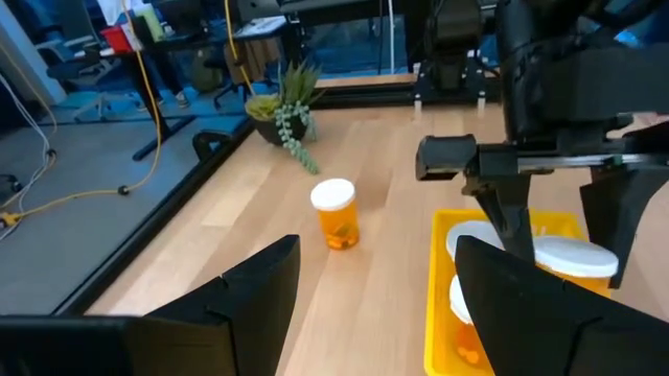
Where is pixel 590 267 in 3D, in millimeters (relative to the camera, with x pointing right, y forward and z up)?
(152, 202, -46)

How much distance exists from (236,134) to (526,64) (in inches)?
19.95

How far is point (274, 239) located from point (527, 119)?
29.2cm

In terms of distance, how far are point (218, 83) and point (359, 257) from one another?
143.44 inches

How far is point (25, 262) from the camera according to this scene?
1.880 meters

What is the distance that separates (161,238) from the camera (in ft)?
1.451

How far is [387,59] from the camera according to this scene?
977 millimetres

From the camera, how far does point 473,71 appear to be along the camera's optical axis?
62.7 cm

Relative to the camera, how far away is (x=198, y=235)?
0.434 m

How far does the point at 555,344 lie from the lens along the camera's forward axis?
61 mm

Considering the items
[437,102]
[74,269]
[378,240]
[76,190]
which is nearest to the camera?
[378,240]

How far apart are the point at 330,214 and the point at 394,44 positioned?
0.766 m

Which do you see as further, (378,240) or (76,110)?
(76,110)

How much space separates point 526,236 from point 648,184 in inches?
2.91

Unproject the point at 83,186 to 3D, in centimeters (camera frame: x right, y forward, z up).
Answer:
(-191.2, 251.9, 3.9)

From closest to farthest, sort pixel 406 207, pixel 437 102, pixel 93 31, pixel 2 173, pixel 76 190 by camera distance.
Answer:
pixel 406 207, pixel 437 102, pixel 76 190, pixel 2 173, pixel 93 31

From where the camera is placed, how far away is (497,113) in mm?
563

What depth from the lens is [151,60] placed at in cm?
334.3

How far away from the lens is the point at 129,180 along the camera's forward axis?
2.473 m

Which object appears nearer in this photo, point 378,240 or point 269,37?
point 378,240

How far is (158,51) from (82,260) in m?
1.280

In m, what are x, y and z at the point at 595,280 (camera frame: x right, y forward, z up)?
(0.167, 0.218, -0.058)

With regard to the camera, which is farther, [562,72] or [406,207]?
[406,207]
